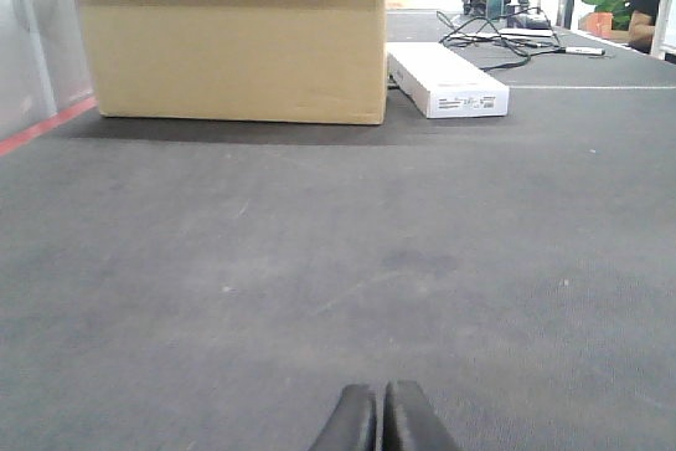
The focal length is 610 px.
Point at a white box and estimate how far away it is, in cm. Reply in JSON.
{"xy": [448, 87], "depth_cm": 103.5}
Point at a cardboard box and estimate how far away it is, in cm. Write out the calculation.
Location: (290, 61)
Edges: (89, 62), (385, 62)
Size in the image = 385 - 89 = 296 px
True size ≈ 44.8 cm
Depth = focal length * true size / size in the image = 610 * 44.8 / 296 = 92.3 cm
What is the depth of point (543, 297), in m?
0.489
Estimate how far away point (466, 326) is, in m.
0.449
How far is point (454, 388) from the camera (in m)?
0.385
